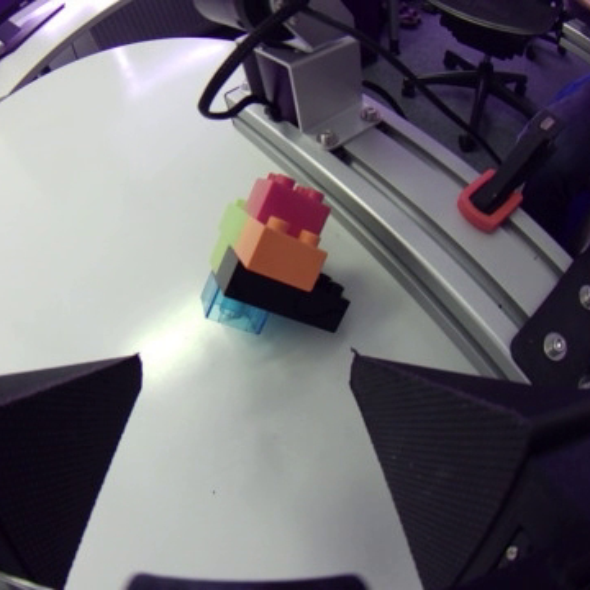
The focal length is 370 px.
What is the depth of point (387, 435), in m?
0.089
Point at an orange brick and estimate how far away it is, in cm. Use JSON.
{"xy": [284, 256], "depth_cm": 15.4}
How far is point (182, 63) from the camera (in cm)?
42.0
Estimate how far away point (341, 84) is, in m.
0.218
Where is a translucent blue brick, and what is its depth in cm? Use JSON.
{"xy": [230, 312], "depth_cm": 19.0}
